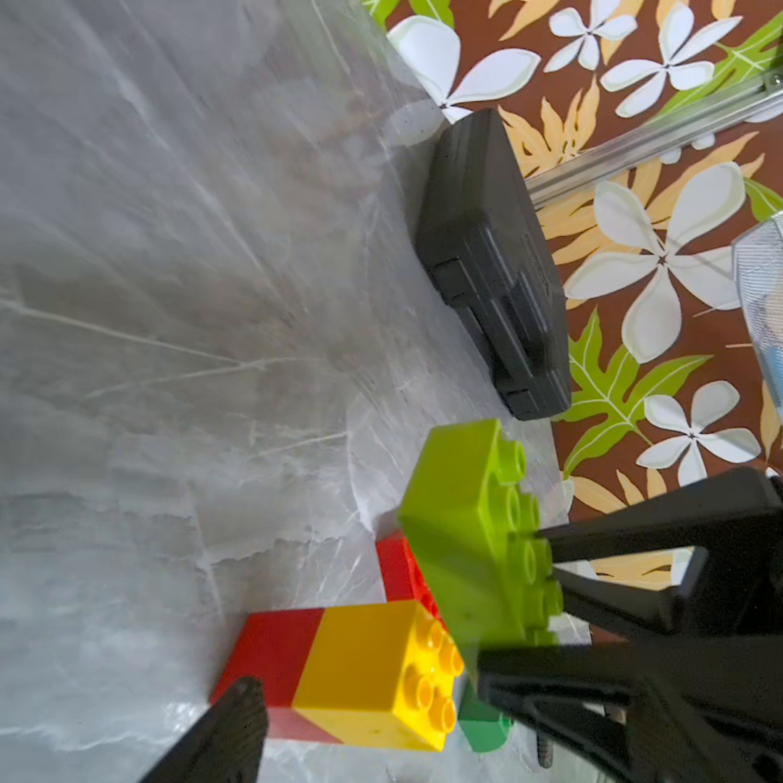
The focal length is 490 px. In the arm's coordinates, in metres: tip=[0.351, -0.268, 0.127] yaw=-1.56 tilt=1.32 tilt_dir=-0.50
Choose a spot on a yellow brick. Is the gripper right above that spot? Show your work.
Yellow brick: at (384, 662)
Spot straight below the gripper: (106, 719)
Gap right in the picture ≈ 0.035 m
Gap up in the picture ≈ 0.014 m
Picture right, in the arm's axes = (cos(yaw), sin(yaw)) = (cos(-1.56), sin(-1.56)) = (0.011, -1.000)
Picture up, in the arm's axes = (-sin(yaw), cos(yaw)) = (1.000, 0.011)
Move = gap right * picture right + gap up * picture up = 0.035 * (0.011, -1.000) + 0.014 * (1.000, 0.011) = (0.014, -0.035) m
Goal = tip + move = (0.351, -0.268) + (0.014, -0.035) = (0.365, -0.303) m
Length of the move = sqrt(0.014^2 + (-0.035)^2) = 0.038 m
Lined up (within 0.02 m)? 0.038 >= 0.02, so no
